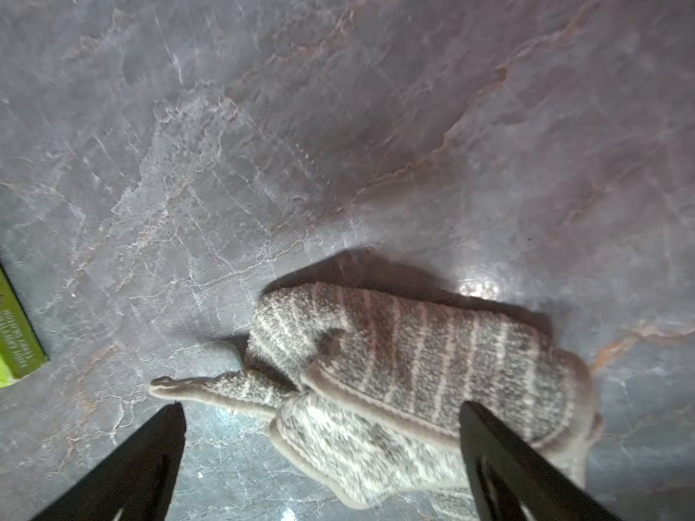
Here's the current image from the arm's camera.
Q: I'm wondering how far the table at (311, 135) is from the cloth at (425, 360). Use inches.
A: 4.2 inches
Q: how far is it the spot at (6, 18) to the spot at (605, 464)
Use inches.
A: 14.8 inches
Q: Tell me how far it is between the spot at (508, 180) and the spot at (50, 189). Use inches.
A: 9.8 inches
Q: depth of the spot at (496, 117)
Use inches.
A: 4.9 inches
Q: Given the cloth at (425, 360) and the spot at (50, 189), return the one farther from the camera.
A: The spot at (50, 189)
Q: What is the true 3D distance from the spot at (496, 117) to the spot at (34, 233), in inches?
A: 10.6 inches
